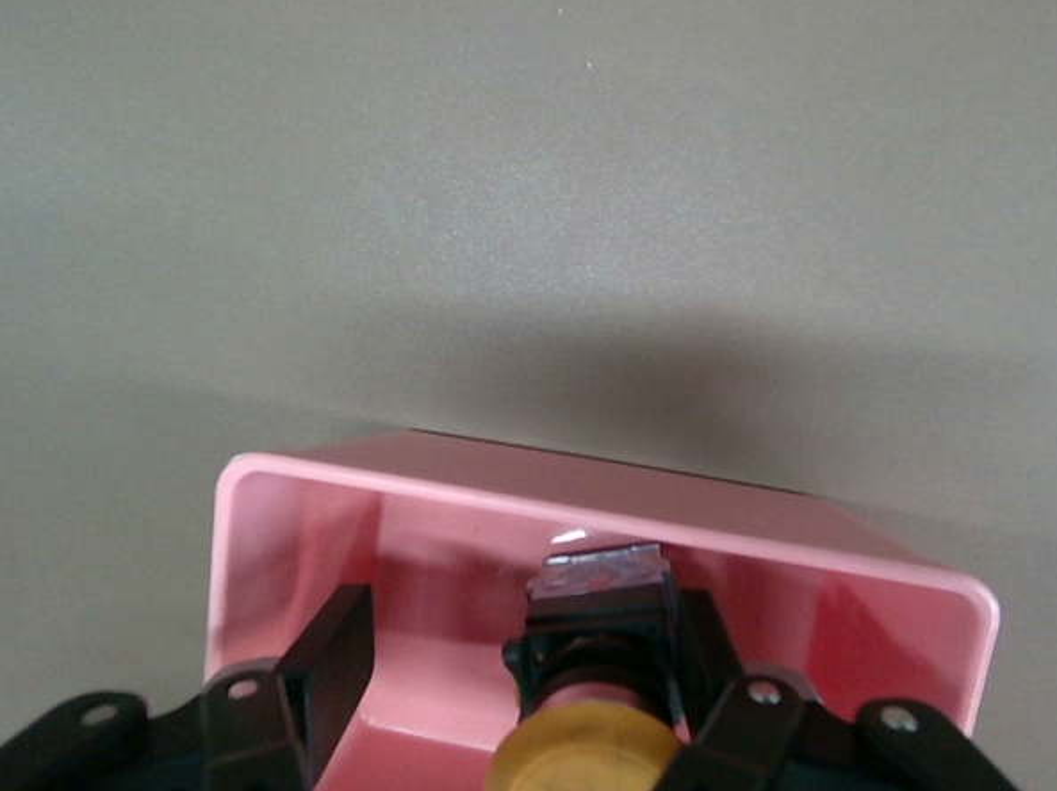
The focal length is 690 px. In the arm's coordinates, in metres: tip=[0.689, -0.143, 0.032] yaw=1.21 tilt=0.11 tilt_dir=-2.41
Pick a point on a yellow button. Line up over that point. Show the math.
Yellow button: at (590, 743)
Going straight down, the gripper lands at: (529, 618)
Error right in the picture ≈ 0.018 m
Error up in the picture ≈ 0.001 m
Picture right, in the arm's axes = (cos(yaw), sin(yaw)) = (cos(1.21), sin(1.21)) = (0.353, 0.936)
Picture up, in the arm's axes = (-sin(yaw), cos(yaw)) = (-0.936, 0.353)
Move = error right · picture right + error up · picture up = 0.018 · (0.353, 0.936) + 0.001 · (-0.936, 0.353) = (0.005, 0.017) m
Goal = tip + move = (0.689, -0.143) + (0.005, 0.017) = (0.694, -0.126) m
Distance to move = √(0.005² + 0.017²) = 0.018 m
Lined up already (within 0.02 m)? 0.018 < 0.02, so yes
